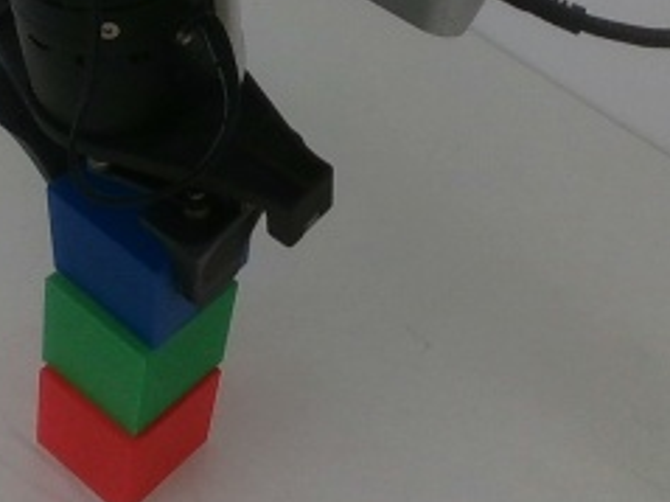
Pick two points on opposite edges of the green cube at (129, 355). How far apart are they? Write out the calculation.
True size ≈ 6.6 cm
Edge pixels: (43, 350), (219, 361)
Size in pixels = √((219 − 43)² + (361 − 350)²) = 176 px
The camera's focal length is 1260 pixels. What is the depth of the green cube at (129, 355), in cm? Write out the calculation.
Depth = focal length × true size ÷ size in pixels = 1260 × 6.6 ÷ 176 = 47.2 cm
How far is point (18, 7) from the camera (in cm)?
31.6
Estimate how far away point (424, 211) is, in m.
0.659
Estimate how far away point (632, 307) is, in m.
0.634
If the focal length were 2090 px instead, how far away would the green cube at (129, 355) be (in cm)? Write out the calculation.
Depth = focal length × true size ÷ size in pixels = 2090 × 6.6 ÷ 176 = 78.4 cm
